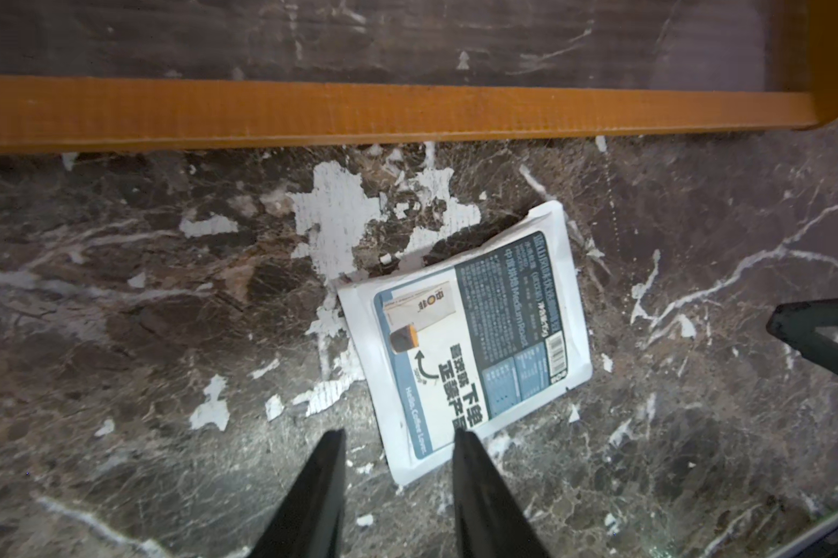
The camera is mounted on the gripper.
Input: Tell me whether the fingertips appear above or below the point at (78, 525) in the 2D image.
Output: above
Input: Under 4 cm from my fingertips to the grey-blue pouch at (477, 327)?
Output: no
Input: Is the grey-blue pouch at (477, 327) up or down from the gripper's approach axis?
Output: down
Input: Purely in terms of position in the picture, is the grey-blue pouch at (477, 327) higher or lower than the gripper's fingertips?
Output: higher
